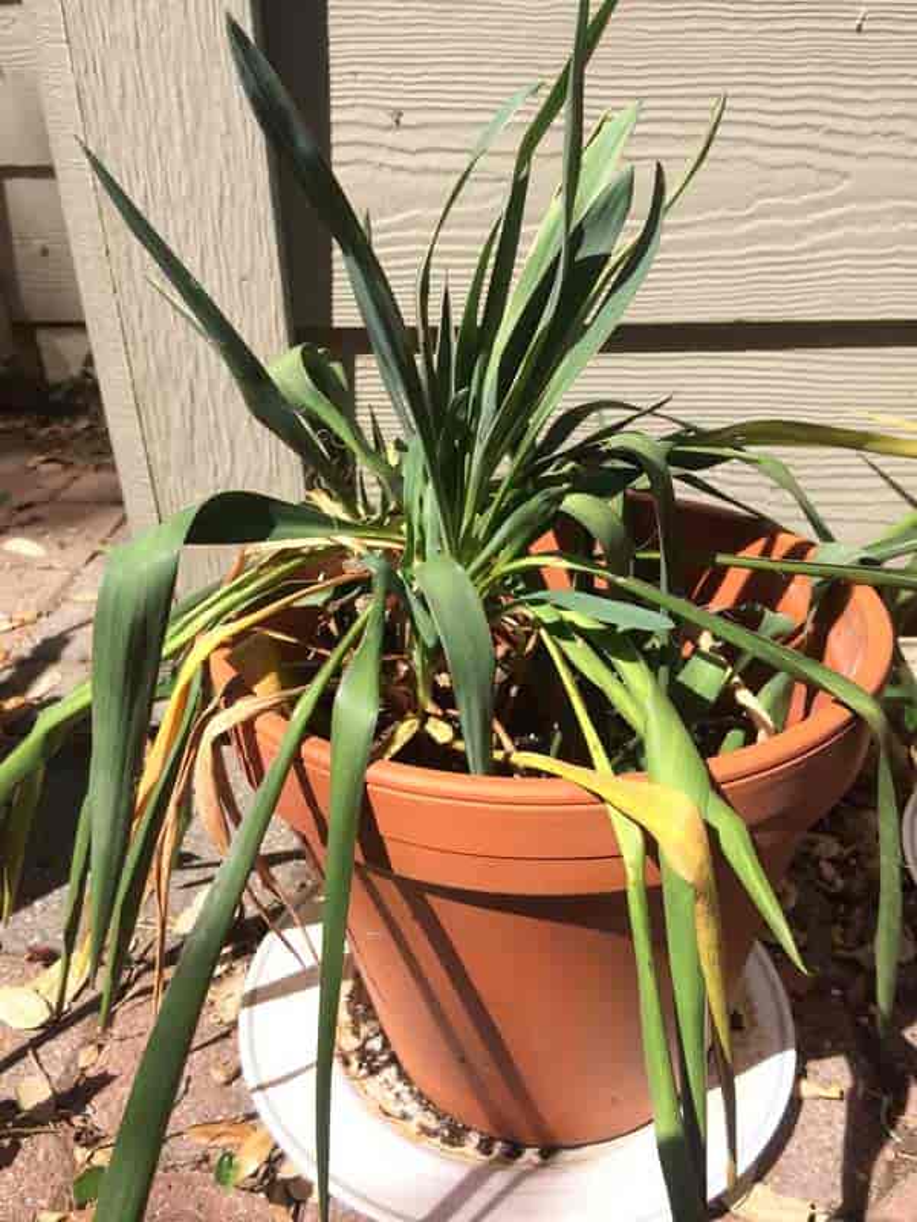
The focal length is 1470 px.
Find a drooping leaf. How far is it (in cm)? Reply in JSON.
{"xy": [648, 978], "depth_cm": 62.0}
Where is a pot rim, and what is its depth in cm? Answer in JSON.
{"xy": [722, 767], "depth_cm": 64.7}
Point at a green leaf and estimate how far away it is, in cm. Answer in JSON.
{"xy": [144, 648], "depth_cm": 59.2}
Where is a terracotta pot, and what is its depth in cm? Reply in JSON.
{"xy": [552, 886], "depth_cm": 65.1}
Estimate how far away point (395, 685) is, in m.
0.748
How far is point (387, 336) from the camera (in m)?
0.675
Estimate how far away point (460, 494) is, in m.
0.740
